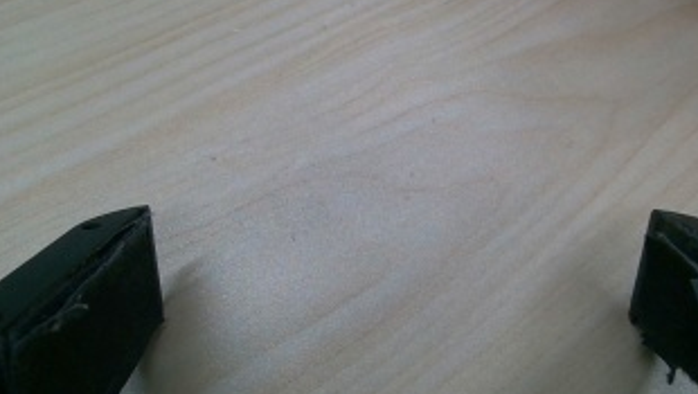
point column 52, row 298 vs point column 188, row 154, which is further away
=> Point column 188, row 154
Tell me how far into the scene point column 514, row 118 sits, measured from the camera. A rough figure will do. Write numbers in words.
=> Twelve centimetres
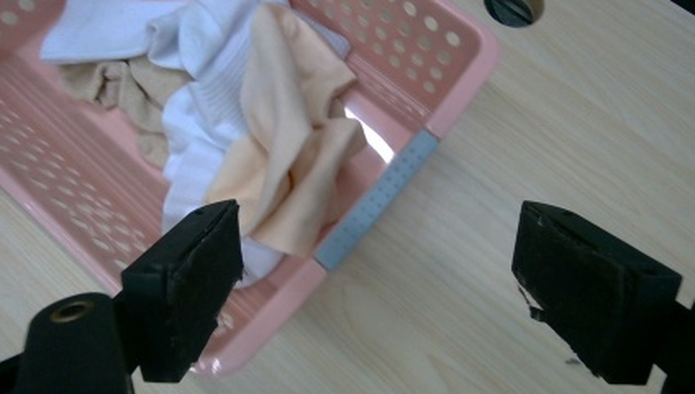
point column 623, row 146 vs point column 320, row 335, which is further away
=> Point column 623, row 146
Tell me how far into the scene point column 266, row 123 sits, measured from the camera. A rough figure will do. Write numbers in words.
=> Twenty centimetres
